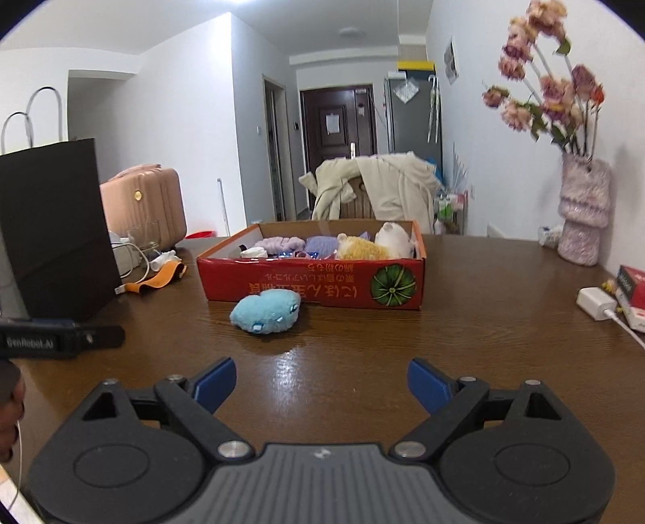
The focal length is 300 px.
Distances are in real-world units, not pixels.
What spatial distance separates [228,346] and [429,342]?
22.4cm

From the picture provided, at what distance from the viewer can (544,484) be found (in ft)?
0.122

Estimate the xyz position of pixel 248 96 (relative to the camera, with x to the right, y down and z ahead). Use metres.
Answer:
(-0.801, -2.045, 2.589)

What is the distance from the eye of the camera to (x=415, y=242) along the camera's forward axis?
0.440m

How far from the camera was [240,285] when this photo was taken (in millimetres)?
411

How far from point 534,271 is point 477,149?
1.363 metres

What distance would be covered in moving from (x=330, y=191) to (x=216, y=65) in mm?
2334

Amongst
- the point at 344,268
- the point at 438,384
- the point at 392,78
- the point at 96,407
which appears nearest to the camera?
the point at 96,407

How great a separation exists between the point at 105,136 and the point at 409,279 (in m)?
4.205

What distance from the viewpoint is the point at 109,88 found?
93.20 inches

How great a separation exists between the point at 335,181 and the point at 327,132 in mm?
3687

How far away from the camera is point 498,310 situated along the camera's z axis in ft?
1.156

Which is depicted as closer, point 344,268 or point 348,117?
point 344,268

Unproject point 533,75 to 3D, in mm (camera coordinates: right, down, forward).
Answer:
(693, -717, 608)

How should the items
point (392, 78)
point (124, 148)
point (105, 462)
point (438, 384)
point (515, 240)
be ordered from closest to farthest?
point (105, 462) < point (438, 384) < point (515, 240) < point (392, 78) < point (124, 148)

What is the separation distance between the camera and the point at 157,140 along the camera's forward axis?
2614 millimetres

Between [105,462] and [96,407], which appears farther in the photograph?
[96,407]

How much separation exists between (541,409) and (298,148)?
4776 millimetres

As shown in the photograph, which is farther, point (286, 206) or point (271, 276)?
point (286, 206)

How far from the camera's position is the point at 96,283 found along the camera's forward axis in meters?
0.433

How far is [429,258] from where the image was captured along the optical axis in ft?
1.779

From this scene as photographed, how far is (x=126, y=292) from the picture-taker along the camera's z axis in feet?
1.646

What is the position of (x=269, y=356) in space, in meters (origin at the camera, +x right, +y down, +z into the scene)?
(-0.058, 0.068, 0.307)
